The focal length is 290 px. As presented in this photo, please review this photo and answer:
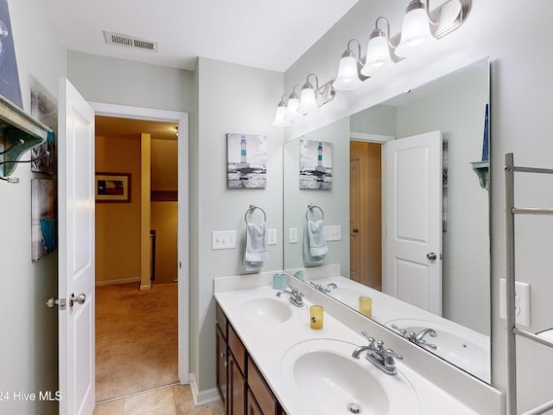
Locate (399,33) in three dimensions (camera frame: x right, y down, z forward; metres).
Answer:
(0.53, -0.74, 1.21)

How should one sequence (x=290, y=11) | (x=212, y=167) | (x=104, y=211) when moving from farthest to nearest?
(x=104, y=211)
(x=212, y=167)
(x=290, y=11)

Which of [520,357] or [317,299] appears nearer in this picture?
[520,357]

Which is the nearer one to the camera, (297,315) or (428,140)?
(428,140)

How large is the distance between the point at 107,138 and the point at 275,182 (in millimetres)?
4055

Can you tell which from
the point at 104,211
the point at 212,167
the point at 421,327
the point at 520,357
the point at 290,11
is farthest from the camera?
the point at 104,211

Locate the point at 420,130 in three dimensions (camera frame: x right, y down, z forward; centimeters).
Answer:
(58, -31, 114)

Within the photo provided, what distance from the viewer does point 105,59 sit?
6.85 feet

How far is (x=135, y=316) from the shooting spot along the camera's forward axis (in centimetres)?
368

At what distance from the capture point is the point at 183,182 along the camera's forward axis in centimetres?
228

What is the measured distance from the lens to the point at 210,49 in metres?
1.96

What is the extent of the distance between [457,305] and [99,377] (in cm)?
272

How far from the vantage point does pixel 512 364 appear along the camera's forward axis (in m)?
0.59

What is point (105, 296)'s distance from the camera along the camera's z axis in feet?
14.4

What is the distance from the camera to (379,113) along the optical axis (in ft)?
4.41

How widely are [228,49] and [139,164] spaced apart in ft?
12.8

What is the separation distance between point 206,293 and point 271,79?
1.71 meters

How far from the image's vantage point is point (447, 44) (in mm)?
1014

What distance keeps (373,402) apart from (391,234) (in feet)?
2.22

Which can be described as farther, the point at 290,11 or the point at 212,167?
the point at 212,167

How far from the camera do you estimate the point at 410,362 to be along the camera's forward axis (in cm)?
109

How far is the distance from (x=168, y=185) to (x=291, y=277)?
4.42 metres

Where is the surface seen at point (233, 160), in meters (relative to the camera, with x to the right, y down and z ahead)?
(-0.31, -0.34, 2.12)
